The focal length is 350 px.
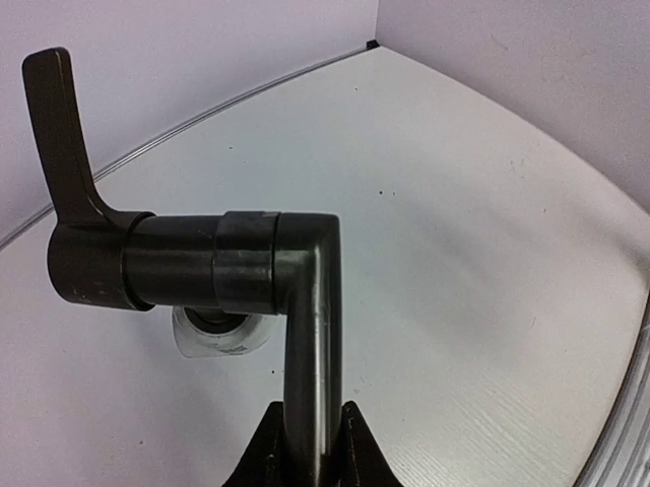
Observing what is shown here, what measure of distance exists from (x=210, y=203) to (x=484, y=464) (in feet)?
1.385

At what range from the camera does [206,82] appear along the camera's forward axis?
546 millimetres

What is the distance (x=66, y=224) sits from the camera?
86mm

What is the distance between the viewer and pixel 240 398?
0.287 m

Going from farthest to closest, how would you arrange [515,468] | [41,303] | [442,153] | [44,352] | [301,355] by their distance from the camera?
1. [442,153]
2. [41,303]
3. [44,352]
4. [515,468]
5. [301,355]

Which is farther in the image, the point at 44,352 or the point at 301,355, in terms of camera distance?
the point at 44,352

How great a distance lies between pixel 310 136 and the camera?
502 millimetres

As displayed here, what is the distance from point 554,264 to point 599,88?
1.187 ft

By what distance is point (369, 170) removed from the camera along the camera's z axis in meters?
0.458

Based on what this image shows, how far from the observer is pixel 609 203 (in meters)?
0.437

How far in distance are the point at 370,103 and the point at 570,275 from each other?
412 millimetres

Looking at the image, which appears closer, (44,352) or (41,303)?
(44,352)

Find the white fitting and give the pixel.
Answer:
(213, 339)

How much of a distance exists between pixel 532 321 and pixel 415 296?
0.467ft

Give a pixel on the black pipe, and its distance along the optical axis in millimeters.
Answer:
[310, 335], 73 millimeters

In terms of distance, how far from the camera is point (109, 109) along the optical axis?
44.8 cm

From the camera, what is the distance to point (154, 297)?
0.085 m

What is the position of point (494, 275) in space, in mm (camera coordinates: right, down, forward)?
(205, 44, 361)

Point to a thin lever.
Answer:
(61, 133)

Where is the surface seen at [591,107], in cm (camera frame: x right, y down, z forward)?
(50.2, -23.8, 46.1)
